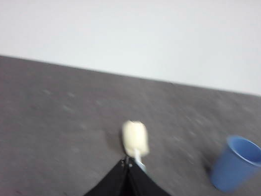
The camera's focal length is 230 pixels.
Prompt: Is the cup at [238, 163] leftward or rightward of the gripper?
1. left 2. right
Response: 2.

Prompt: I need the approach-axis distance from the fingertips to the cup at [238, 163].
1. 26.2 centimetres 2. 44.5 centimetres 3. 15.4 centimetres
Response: 1.

